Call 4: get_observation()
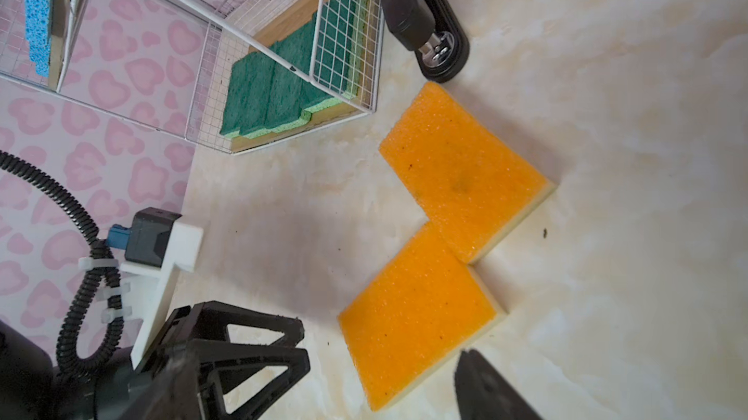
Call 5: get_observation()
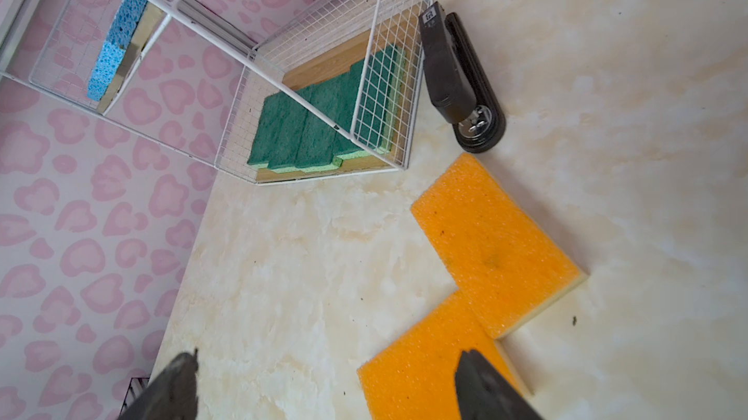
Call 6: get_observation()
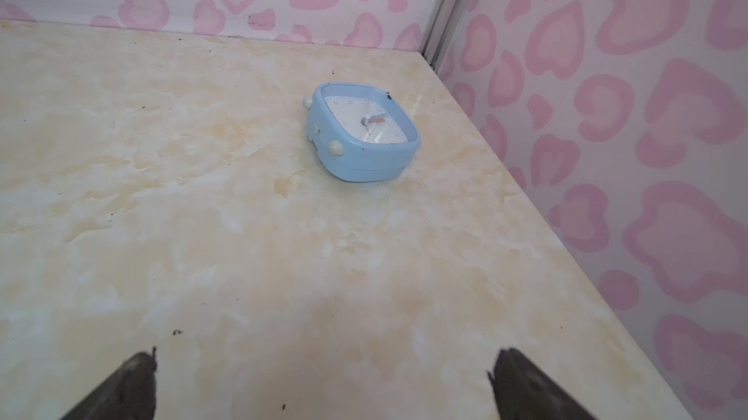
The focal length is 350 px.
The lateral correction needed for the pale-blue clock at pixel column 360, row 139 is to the right.
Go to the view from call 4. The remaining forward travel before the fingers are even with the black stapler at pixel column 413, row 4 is 0.209 m.
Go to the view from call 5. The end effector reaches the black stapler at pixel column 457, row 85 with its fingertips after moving 0.103 m to the right, 0.023 m up and 0.201 m forward.
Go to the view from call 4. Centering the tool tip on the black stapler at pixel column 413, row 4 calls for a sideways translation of 0.067 m to the right.
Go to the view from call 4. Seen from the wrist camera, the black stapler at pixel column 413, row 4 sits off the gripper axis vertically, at 0.076 m up.
